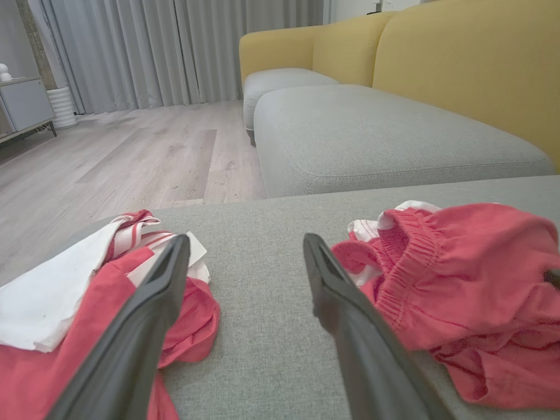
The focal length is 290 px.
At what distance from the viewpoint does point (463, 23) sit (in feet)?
3.036

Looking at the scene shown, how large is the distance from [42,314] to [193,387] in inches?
4.65

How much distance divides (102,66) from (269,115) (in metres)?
3.099

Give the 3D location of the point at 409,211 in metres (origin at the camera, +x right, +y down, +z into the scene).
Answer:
(0.093, 0.001, 0.218)

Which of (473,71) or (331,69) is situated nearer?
(473,71)

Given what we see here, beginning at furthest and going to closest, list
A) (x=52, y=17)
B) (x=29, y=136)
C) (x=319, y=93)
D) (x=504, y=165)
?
(x=52, y=17), (x=29, y=136), (x=319, y=93), (x=504, y=165)

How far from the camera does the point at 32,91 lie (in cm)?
205.0

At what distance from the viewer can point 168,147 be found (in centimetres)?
188.8

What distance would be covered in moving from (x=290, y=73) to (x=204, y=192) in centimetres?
135.0

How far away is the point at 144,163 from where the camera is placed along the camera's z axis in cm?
163.7

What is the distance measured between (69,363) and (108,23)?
152.46 inches

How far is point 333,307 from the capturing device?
81 millimetres

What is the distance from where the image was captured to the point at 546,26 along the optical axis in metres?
0.674

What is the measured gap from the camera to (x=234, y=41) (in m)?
3.197

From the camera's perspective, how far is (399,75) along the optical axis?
1.285 m

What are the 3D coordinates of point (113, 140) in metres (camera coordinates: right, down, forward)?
(-1.312, -0.557, 2.119)

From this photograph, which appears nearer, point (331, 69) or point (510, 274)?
point (510, 274)

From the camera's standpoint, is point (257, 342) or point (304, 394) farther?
point (257, 342)

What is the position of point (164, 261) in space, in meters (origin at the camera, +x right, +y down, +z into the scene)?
(-0.035, 0.016, 0.082)

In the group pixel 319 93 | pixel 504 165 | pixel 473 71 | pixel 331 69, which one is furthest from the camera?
pixel 331 69

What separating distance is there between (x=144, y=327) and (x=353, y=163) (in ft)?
1.849

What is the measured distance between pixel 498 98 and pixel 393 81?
1.987 ft

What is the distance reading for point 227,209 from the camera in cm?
38.3
